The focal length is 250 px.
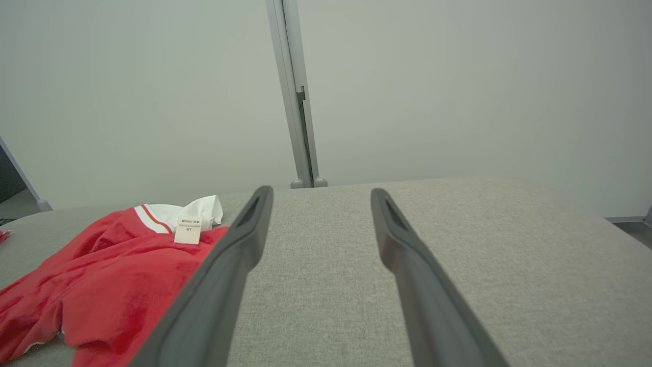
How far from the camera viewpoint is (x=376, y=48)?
0.558 meters

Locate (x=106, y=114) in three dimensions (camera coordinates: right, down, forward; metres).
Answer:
(-0.616, -0.187, 0.679)

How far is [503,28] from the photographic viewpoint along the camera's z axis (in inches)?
20.38

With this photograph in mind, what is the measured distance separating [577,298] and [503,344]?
0.087m

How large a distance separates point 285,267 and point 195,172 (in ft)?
1.987

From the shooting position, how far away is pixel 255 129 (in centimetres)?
66.9

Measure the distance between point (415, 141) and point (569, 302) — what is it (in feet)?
1.644

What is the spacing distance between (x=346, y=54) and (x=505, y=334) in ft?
1.865

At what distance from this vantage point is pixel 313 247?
282 mm

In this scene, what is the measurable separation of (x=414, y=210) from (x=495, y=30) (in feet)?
1.585

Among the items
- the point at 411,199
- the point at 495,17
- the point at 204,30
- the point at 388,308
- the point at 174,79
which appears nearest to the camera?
the point at 388,308

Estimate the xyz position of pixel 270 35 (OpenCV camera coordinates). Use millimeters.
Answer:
(-125, -334, 565)

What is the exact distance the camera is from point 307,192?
424 millimetres

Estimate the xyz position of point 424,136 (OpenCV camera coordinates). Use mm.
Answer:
(258, -114, 641)

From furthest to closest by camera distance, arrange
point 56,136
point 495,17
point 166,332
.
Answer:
point 56,136
point 495,17
point 166,332

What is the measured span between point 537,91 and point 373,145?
15.86 inches

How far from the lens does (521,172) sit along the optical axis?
659 millimetres

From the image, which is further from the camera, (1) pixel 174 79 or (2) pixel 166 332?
(1) pixel 174 79

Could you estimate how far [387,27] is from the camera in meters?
0.537

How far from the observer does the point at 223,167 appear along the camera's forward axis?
727mm

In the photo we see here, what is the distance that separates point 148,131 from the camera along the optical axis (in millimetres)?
693

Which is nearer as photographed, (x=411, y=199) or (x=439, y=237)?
(x=439, y=237)

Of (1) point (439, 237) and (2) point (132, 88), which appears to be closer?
(1) point (439, 237)
